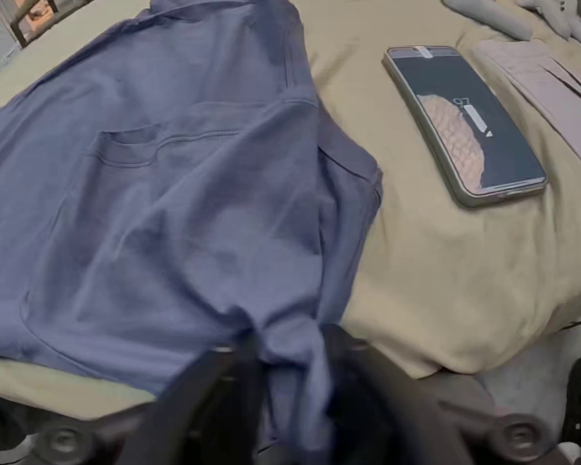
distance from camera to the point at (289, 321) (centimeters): 10
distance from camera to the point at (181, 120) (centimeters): 18
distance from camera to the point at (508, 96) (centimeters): 16
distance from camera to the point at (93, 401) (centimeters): 12
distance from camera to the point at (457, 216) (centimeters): 13
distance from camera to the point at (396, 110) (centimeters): 17
